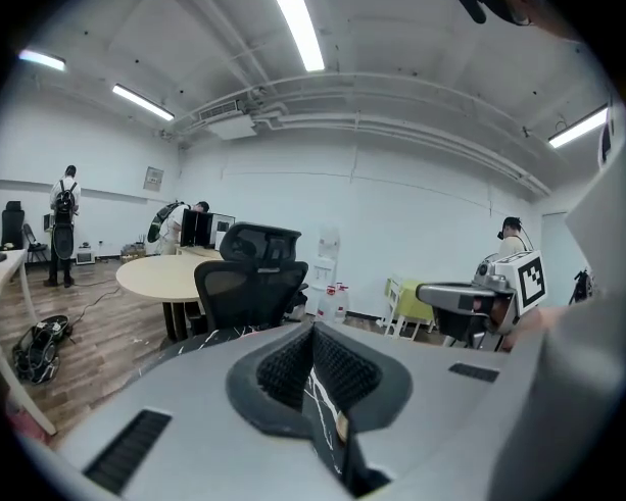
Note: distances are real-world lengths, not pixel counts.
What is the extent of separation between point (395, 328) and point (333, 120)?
9.187 ft

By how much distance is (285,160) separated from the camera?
236.7cm

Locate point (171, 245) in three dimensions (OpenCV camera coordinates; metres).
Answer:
(-1.971, -0.068, 1.682)

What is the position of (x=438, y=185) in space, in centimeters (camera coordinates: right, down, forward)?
(192.0, -99.3, 187.5)

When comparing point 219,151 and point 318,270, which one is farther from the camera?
point 219,151

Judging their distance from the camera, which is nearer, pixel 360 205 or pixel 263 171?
pixel 360 205

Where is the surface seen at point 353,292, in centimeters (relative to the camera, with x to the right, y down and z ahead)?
(61.0, 62.6, 221.8)

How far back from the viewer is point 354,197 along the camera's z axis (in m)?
2.156

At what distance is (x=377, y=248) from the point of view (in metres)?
2.120

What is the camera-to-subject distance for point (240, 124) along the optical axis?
2014mm

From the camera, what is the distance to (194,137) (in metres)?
2.692

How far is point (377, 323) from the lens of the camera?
2.113 m

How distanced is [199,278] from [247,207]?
7.826 ft

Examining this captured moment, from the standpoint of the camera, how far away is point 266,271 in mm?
569

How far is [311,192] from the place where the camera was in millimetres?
2289

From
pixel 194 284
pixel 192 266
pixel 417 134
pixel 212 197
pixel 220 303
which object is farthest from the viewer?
pixel 212 197

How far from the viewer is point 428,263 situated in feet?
6.466

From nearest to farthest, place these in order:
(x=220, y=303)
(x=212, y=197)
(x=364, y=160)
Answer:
(x=220, y=303) → (x=364, y=160) → (x=212, y=197)

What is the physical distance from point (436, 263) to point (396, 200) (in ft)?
3.664

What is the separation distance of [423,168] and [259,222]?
2.770 meters

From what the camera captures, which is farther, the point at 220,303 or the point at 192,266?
the point at 192,266

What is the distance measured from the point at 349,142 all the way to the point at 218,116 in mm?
2239

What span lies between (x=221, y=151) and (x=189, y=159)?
117.2cm
